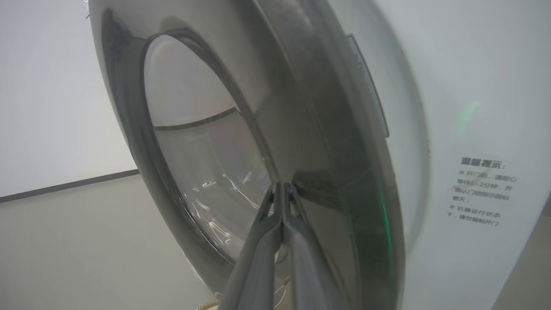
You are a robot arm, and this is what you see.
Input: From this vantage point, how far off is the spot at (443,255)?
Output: 16.0 centimetres
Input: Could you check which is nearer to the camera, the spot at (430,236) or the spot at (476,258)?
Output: the spot at (476,258)
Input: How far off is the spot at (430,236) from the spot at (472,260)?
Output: 3.0 centimetres
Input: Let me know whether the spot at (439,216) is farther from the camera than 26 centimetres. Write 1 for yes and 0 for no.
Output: 0
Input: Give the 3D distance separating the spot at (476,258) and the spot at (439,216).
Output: 3.7 centimetres
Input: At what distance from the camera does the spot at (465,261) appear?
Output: 14.9 centimetres
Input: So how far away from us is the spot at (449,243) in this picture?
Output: 15.3 centimetres
